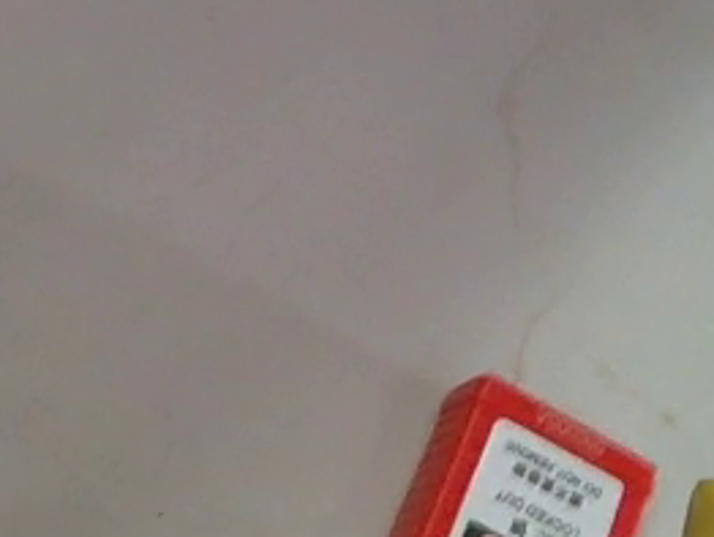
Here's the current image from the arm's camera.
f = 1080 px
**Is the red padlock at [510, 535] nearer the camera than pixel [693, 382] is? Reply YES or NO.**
YES.

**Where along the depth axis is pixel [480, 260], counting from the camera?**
Approx. 23.2 cm.

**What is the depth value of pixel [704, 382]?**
Approx. 23.9 cm.

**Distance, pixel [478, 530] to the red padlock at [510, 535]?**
Approx. 0.6 cm.

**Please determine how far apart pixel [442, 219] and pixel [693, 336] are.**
Approx. 6.2 cm.

